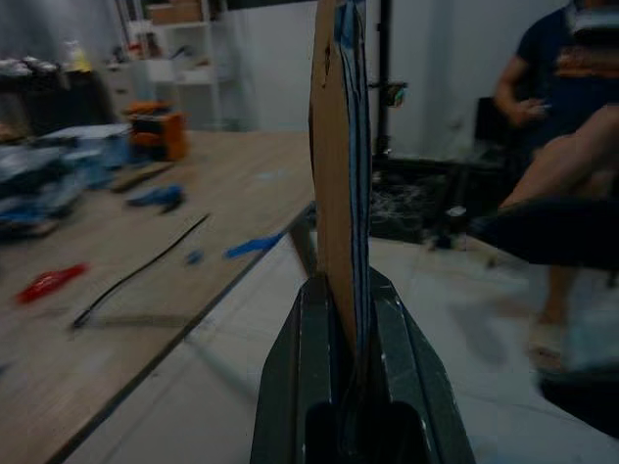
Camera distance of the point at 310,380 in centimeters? 6.5 cm.
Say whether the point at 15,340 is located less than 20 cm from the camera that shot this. Nope.
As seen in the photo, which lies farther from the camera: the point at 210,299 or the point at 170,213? The point at 170,213.
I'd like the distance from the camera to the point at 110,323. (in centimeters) 35.3 cm.
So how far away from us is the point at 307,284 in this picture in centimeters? 8.8 cm.
